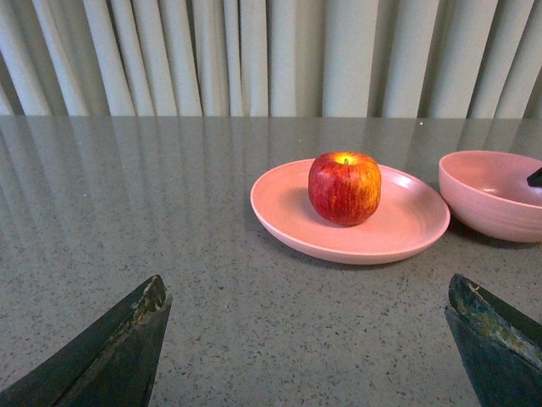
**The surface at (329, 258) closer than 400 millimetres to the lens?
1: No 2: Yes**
2

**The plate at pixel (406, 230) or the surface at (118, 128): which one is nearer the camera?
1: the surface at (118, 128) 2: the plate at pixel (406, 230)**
2

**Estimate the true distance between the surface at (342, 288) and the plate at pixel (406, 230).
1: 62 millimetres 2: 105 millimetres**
2

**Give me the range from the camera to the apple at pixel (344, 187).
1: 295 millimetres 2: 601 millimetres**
1

